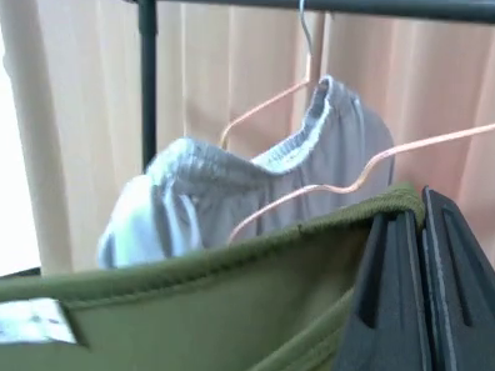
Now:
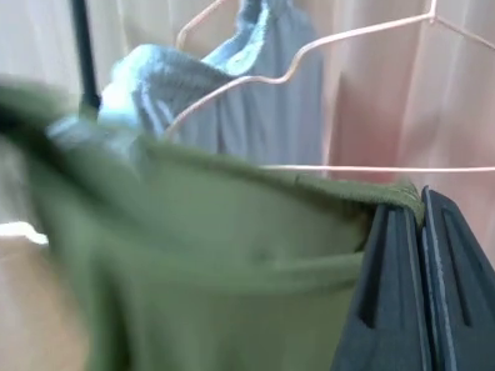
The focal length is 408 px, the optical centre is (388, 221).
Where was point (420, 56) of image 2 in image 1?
[481, 146]
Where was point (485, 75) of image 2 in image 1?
out of view
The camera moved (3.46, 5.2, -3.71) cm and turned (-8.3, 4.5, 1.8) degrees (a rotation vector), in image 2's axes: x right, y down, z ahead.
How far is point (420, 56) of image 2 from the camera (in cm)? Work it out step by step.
Same point in image 1: (481, 146)
Lens distortion: small
Corrected for the turn = (481, 146) rotated by (8.3, -4.5, -1.8) degrees = (447, 82)
Shift in x = 447 − 420 = 27 px
Pixels from centre = 447 − 388 = 59 px
Depth = (focal length × move right − pixels from centre × move ahead) / shift = (408 × 3.46 − 59 × (-3.71)) / 27 = (1411.68 − (-218.89)) / 27 = 1630.57 / 27 = 60.4 cm
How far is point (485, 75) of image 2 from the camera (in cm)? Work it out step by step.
Same point in image 1: out of view, so can't triangulate
Estimated depth ≈ 57.8 cm
